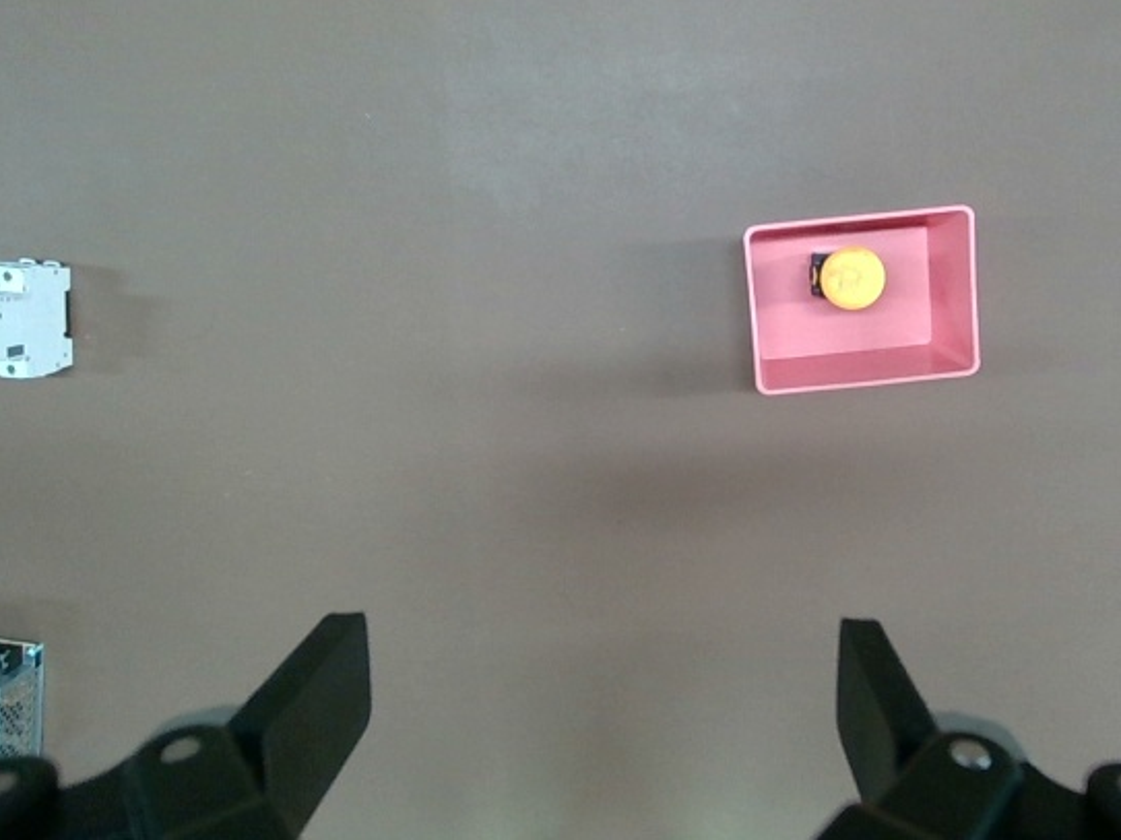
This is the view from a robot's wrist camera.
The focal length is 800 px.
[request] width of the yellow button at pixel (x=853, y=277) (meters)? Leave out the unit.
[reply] 0.039
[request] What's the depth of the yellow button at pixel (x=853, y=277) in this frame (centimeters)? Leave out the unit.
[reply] 48.8
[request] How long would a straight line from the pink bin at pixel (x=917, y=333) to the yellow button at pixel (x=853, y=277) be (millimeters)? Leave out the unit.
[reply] 114
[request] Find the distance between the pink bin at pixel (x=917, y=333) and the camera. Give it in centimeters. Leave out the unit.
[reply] 57.4
